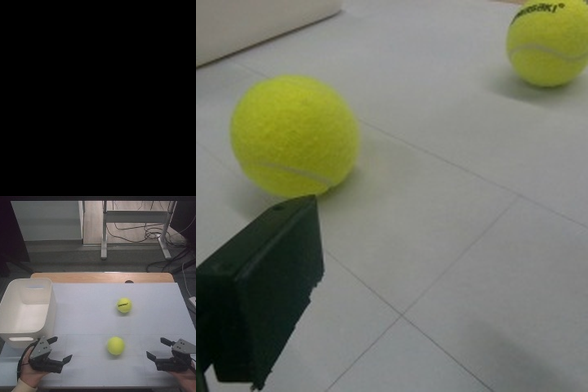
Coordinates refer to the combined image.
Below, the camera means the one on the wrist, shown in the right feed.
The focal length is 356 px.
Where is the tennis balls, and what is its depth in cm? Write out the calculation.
Location: (294, 134)
Endpoints: (231, 137), (358, 137)
Size in pixels = 358 - 231 = 127 px
Real size ~ 6.2 cm
Depth = focal length * real size / size in pixels = 356 * 6.2 / 127 = 17.4 cm
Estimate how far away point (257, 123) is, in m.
0.17
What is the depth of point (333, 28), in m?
0.42
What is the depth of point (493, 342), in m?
0.14
